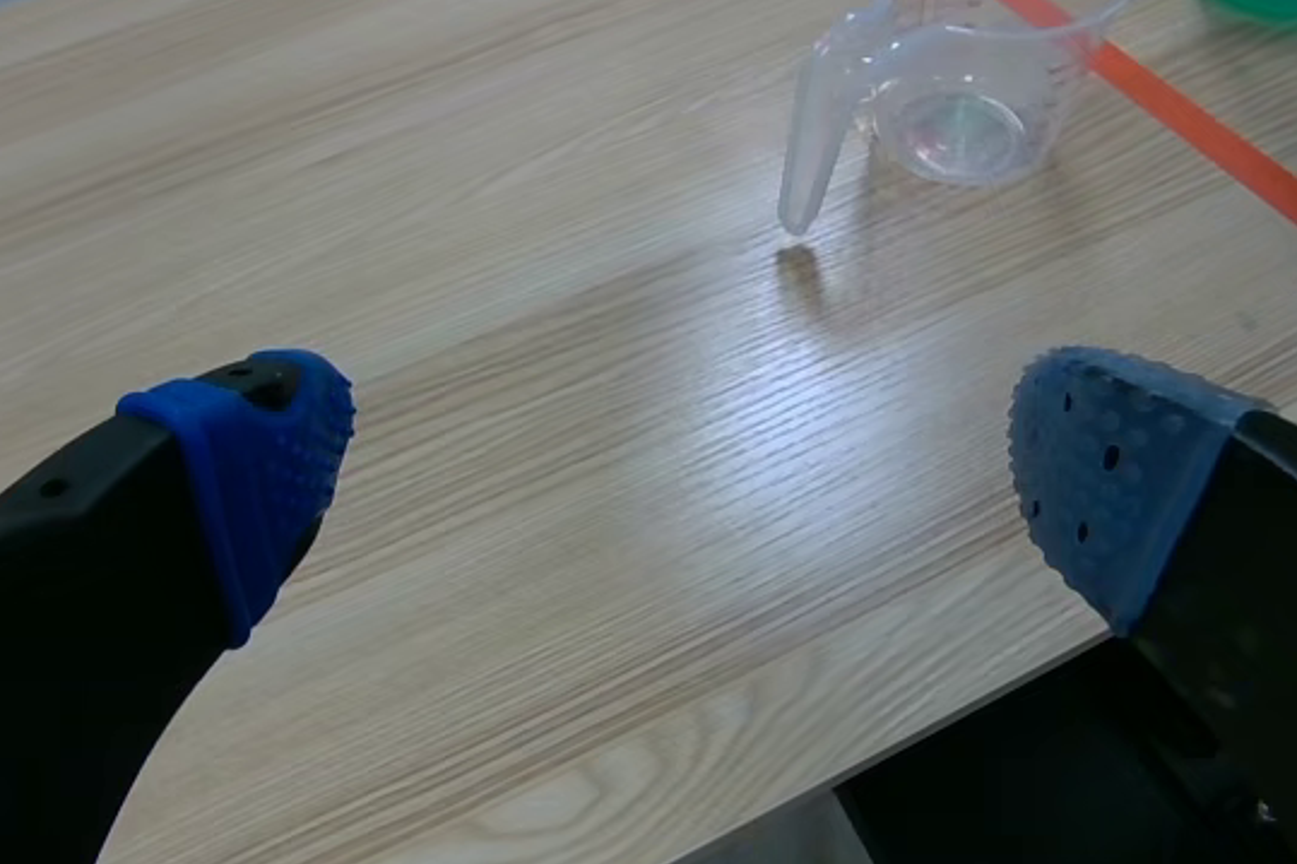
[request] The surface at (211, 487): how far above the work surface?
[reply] ~21.4 centimeters
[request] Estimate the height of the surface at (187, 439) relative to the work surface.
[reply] ~21.9 centimeters
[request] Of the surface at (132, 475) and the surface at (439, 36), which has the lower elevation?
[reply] the surface at (439, 36)
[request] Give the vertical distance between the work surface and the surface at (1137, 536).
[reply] ~19.8 centimeters
